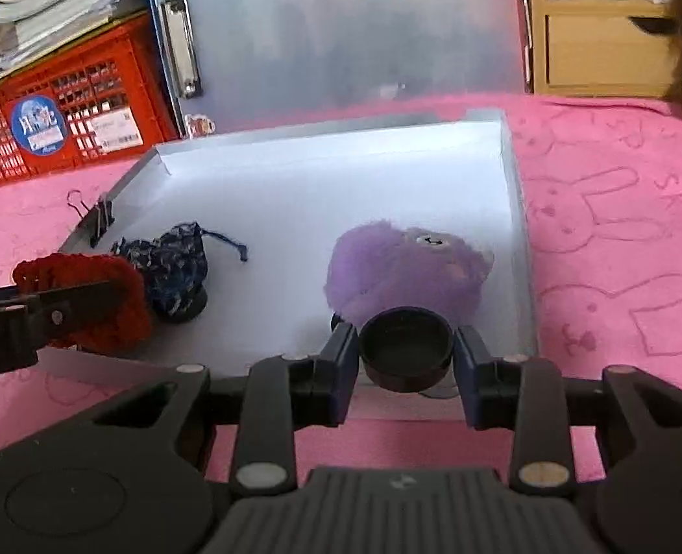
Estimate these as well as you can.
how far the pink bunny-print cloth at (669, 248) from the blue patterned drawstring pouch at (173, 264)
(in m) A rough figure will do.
0.28 m
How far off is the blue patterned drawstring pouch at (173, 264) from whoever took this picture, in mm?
263 mm
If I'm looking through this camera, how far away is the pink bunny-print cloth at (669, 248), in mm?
229 mm
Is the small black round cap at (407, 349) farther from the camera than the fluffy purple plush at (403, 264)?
No
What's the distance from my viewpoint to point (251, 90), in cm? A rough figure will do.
42 cm
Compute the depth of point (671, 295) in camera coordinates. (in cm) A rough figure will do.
21 cm
